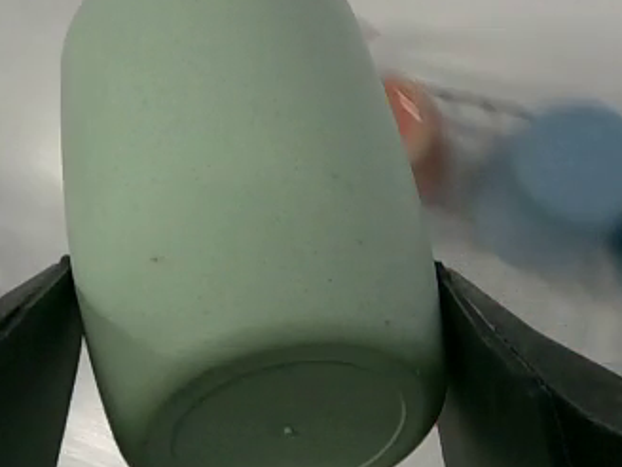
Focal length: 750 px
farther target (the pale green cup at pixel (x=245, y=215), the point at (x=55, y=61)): the point at (x=55, y=61)
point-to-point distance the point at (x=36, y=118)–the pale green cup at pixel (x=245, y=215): 452 millimeters
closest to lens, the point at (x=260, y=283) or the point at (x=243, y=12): the point at (x=260, y=283)
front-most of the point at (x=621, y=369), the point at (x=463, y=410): the point at (x=463, y=410)
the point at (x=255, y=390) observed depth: 110 millimeters
